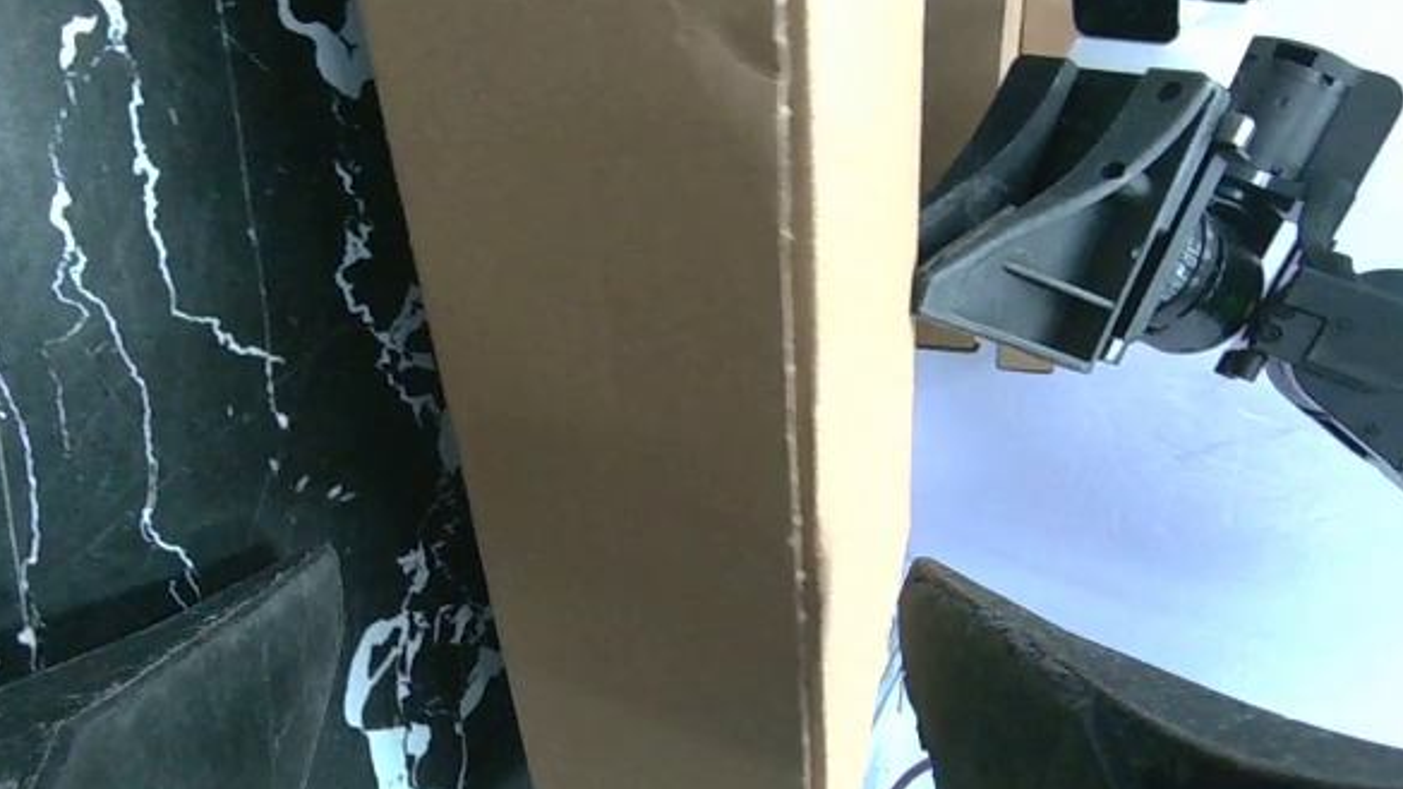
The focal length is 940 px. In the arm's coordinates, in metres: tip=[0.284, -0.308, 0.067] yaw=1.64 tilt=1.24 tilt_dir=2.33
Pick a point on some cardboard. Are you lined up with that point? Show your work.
Cardboard: at (651, 77)
Spot straight below the gripper: (613, 576)
Offset right in the image ≈ -0.026 m (measured parallel to the ground, though from here the point appears right of the landing spot)
Offset up in the image ≈ 0.070 m
Image right, in the arm's axes = (cos(yaw), sin(yaw)) = (cos(1.64), sin(1.64)) = (-0.069, 0.998)
Image up, in the arm's axes = (-sin(yaw), cos(yaw)) = (-0.998, -0.069)
Move = offset right · image right + offset up · image up = -0.026 · (-0.069, 0.998) + 0.070 · (-0.998, -0.069) = (-0.068, -0.031) m
Target = tip + move = (0.284, -0.308) + (-0.068, -0.031) = (0.216, -0.339) m
Length of the move = √((-0.068)² + (-0.031)²) = 0.075 m
Lined up (within 0.02 m)? 0.075 ≥ 0.02, so no
